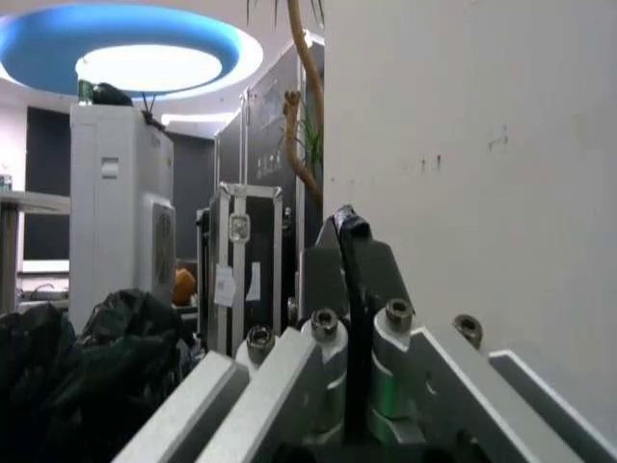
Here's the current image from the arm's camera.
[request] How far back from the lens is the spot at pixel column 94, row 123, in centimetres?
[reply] ~141.5 cm.
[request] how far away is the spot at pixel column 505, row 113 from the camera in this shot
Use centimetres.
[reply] ~41.8 cm.
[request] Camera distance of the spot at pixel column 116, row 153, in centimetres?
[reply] ~142.4 cm.
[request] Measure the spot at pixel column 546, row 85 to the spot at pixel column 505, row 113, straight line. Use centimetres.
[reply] ~4.8 cm.
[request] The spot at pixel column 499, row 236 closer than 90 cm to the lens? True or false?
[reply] True.
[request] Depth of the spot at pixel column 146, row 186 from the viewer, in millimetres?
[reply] ~1550 mm.
